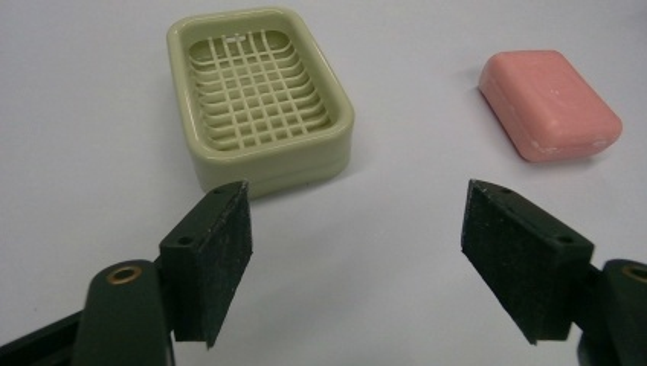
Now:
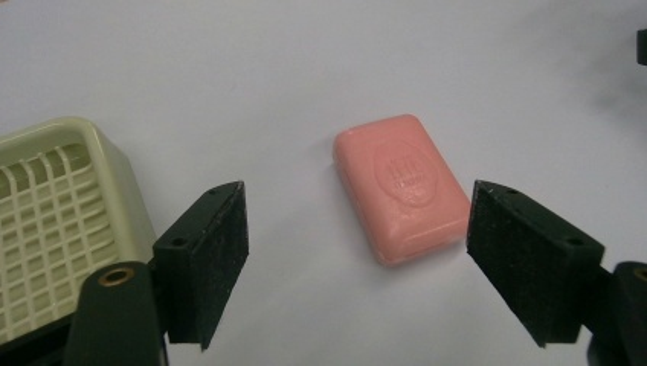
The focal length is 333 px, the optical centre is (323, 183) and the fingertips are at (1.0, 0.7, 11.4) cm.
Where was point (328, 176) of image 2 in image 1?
[472, 95]
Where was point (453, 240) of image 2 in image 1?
[599, 142]
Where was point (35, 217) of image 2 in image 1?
[250, 76]
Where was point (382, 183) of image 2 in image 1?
[538, 89]
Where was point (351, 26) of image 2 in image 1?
out of view
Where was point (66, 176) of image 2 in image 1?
[267, 52]
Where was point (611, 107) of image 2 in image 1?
out of view
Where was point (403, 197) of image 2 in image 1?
[558, 101]
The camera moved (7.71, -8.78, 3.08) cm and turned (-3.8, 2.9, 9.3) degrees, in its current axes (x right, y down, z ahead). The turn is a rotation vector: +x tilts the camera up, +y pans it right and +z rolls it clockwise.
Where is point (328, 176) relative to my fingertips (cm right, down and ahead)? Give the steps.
Match in image 1: (472, 95)
Lens distortion: small
With the camera's turn undone = (472, 95) rotated by (3.8, -2.9, -9.3) degrees = (437, 51)
Disparity in y = 51 - 176 = -125 px
Pixels from centre = 51 - 183 = -132 px
Depth = (focal length · move down - pixels from centre · move ahead) / disparity = (333 · (-8.78) - (-132) · 3.08) / (-125) = (-2923.74 - (-406.56)) / (-125) = -2517.18 / (-125) = 20.1 cm
Right of the camera = (x - centre x) · depth / focal length = (328 - 323) · 20.1 / 333 = 0.3 cm
Down from the camera = (y - centre y) · depth / focal length = (176 - 183) · 20.1 / 333 = -0.4 cm
Offset = (right, down, depth) - fingertips = (0.3, -0.4, 20.1) - (1.0, 0.7, 11.4) = (-0.7, -1.1, 8.7) cm
Between the fingers? no
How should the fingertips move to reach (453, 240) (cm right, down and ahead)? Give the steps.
Match in image 1: (599, 142)
Lens distortion: small
With the camera's turn undone = (599, 142) rotated by (3.8, -2.9, -9.3) degrees = (564, 80)
Disparity in y = 80 - 240 = -160 px
Pixels from centre = 80 - 183 = -103 px
Depth = (focal length · move down - pixels from centre · move ahead) / disparity = (333 · (-8.78) - (-103) · 3.08) / (-160) = (-2923.74 - (-317.24)) / (-160) = -2606.5 / (-160) = 16.3 cm
Right of the camera = (x - centre x) · depth / focal length = (453 - 323) · 16.3 / 333 = 6.4 cm
Down from the camera = (y - centre y) · depth / focal length = (240 - 183) · 16.3 / 333 = 2.8 cm
Offset = (right, down, depth) - fingertips = (6.4, 2.8, 16.3) - (1.0, 0.7, 11.4) = (5.4, 2.1, 4.9) cm
Between the fingers? no
